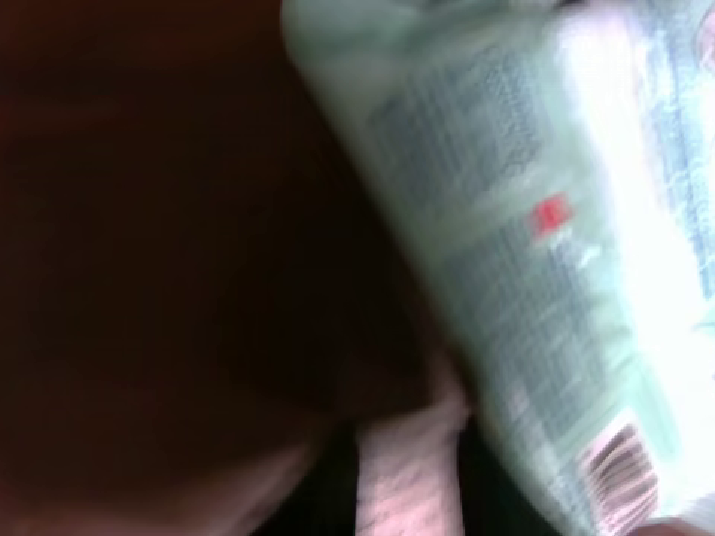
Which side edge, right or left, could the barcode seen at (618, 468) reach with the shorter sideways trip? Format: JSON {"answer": "right"}
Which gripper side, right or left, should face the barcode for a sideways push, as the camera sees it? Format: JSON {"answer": "right"}
